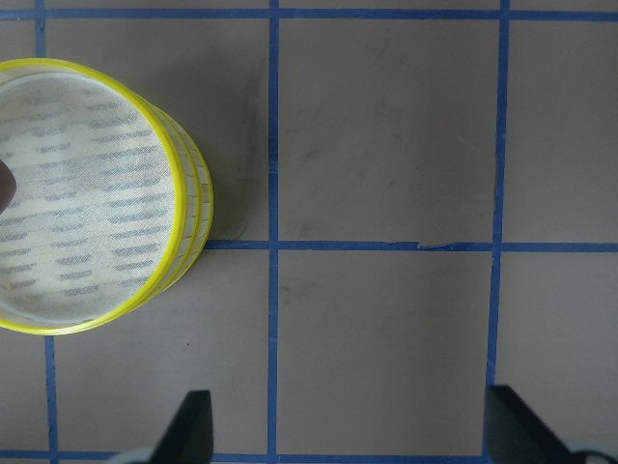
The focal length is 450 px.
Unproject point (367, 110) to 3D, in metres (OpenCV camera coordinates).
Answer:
(0.055, -0.123, 0.463)

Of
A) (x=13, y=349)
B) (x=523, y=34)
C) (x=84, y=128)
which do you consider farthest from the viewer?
(x=13, y=349)

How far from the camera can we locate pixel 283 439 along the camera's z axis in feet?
1.623

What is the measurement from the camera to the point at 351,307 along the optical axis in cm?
48.2

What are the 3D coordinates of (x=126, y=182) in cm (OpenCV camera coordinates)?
(-16.2, -4.0, 38.3)

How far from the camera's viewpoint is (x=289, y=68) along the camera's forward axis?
0.460 m

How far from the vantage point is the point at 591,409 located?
0.491 m

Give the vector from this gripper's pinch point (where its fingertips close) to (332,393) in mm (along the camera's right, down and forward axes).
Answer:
(9, 121, 330)

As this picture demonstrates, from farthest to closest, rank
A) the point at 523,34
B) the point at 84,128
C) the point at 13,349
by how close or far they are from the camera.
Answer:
the point at 13,349 → the point at 523,34 → the point at 84,128

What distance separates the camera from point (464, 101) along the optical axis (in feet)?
1.516

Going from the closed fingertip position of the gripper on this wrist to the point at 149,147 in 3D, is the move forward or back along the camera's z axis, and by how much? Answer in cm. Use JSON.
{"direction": "forward", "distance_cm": 22.1}

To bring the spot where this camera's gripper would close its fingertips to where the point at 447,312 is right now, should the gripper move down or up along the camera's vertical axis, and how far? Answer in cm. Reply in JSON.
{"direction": "down", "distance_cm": 3.0}

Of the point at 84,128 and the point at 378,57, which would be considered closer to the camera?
the point at 84,128

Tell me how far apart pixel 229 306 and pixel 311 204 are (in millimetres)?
142

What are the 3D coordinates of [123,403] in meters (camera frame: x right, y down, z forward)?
(-0.212, 0.193, 0.492)

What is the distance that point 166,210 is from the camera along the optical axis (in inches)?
15.13

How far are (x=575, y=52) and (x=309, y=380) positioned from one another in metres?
0.444

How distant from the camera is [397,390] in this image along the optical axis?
489 mm

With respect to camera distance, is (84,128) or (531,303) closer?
(84,128)

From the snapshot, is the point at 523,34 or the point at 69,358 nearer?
the point at 523,34

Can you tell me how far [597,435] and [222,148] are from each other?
518 millimetres

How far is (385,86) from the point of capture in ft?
1.513

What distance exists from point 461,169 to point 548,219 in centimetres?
10.8

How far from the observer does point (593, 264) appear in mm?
476

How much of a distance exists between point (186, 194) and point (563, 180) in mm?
381

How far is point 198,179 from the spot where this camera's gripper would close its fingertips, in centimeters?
29.2

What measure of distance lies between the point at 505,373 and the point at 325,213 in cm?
26.4
